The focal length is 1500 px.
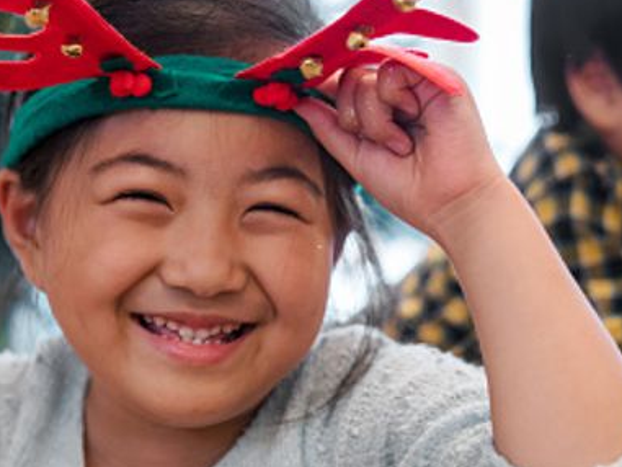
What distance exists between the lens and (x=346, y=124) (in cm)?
96

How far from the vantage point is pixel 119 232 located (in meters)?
0.98

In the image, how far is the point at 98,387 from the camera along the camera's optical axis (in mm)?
1152

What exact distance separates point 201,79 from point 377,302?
0.30m

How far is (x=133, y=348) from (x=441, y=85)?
0.28 m

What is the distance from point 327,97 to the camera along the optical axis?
3.22 feet

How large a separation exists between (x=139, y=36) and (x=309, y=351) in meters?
0.25

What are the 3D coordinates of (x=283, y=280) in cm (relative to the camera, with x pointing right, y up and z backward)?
(-2, -3, -98)

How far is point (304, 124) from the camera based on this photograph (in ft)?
3.27

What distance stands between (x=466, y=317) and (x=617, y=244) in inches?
5.8

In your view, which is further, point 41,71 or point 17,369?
point 17,369

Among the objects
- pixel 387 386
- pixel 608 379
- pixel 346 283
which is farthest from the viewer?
pixel 346 283

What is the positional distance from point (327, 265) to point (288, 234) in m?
0.05

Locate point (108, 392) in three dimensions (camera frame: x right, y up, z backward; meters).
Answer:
(-0.15, -0.12, -1.12)

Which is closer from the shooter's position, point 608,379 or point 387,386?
point 608,379

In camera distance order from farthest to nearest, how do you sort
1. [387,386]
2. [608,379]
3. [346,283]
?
[346,283] → [387,386] → [608,379]

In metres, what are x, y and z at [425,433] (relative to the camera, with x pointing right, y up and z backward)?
(0.07, -0.13, -0.95)

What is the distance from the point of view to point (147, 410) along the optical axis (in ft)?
3.32

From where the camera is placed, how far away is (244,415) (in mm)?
1091

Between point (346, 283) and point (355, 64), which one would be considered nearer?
point (355, 64)

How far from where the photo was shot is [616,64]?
1302 mm

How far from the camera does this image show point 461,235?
0.92m

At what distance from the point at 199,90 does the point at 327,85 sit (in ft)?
0.27
